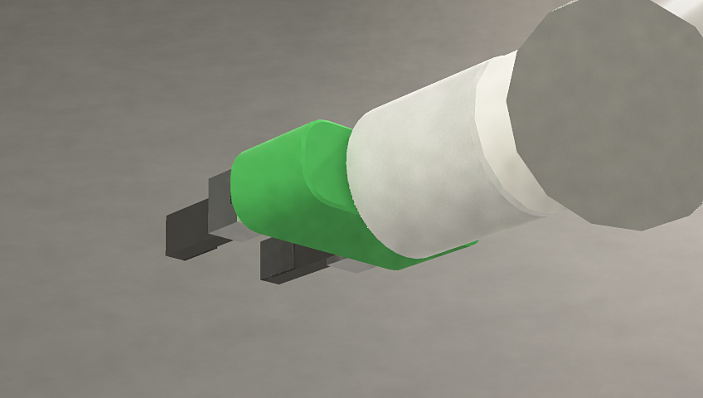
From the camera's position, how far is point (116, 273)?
1576 millimetres

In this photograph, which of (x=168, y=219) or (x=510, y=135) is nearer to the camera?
(x=510, y=135)

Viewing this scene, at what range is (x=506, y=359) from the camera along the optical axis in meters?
1.367

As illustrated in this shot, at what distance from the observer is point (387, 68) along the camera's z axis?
221.8cm

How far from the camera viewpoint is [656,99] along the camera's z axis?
66.6cm

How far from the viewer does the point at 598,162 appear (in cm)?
68.6

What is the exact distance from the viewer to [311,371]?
1.361 meters

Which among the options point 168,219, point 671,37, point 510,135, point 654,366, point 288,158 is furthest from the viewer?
point 654,366

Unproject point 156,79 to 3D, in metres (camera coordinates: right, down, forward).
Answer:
(-0.239, -0.146, 2.212)

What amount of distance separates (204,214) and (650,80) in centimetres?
26.8

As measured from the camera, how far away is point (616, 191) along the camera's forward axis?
686 millimetres

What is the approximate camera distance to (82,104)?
2.115 meters

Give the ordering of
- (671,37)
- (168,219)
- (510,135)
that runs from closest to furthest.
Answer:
(671,37)
(510,135)
(168,219)

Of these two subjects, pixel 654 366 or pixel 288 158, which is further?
pixel 654 366

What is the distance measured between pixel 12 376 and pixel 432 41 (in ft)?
3.577

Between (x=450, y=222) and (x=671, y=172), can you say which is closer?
(x=671, y=172)

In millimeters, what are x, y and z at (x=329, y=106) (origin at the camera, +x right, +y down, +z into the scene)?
(-25, -105, 2063)

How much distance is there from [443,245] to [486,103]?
3.12 inches

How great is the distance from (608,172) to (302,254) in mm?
247

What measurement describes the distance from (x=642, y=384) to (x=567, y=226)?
1.140 feet

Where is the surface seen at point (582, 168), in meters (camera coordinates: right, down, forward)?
(0.088, -0.012, 0.690)

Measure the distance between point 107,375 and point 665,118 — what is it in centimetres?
78.0

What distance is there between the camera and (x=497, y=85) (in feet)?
2.415
